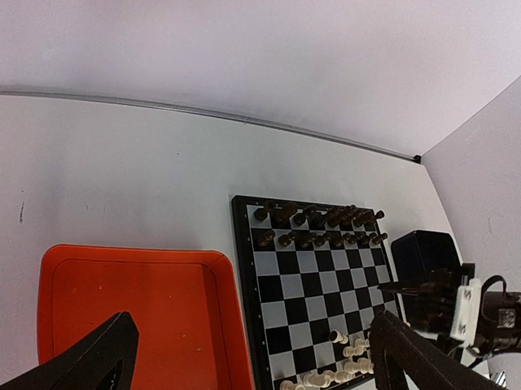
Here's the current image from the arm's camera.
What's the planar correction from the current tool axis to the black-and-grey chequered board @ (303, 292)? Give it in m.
In gripper coordinates, pointing the fingers straight at the black-and-grey chequered board @ (303, 292) calls for a shift of 0.06 m to the right and 0.17 m down.
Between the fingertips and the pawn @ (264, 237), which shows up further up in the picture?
In the picture, the pawn @ (264, 237) appears further up.
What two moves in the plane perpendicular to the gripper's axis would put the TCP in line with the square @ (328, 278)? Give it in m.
The alignment correction needed for the square @ (328, 278) in the gripper's frame is 0.11 m to the right and 0.18 m down.
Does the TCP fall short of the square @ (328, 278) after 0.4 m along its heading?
No
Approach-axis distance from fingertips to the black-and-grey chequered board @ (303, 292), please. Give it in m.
Moving straight along its axis, the tool tip reaches the level of the black-and-grey chequered board @ (303, 292) after 0.19 m.
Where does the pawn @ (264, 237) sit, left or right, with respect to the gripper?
Horizontally, the pawn @ (264, 237) is offset from the gripper to the right.
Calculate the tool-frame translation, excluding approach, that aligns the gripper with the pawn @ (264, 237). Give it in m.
The alignment correction needed for the pawn @ (264, 237) in the gripper's frame is 0.01 m to the right and 0.11 m down.
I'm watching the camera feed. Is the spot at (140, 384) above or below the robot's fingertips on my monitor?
The spot at (140, 384) appears below the robot's fingertips in the picture.
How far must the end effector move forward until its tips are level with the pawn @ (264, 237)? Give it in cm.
Only counting the approach direction, the pawn @ (264, 237) is forward of the fingertip plane by 22 cm.
